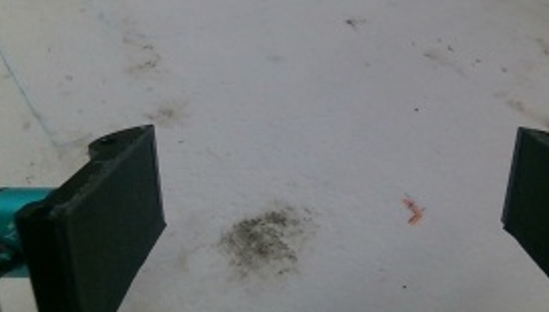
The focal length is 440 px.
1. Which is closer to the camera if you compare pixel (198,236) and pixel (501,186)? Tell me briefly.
pixel (198,236)
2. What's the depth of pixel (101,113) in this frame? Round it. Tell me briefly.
Close to 18 cm.
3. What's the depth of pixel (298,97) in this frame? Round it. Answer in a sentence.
I'd estimate 20 cm.
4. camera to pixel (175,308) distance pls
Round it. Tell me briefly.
About 12 cm.
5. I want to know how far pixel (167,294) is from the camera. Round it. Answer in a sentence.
I'd estimate 13 cm.
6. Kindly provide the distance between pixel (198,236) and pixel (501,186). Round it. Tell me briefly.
Somewhere around 12 cm.
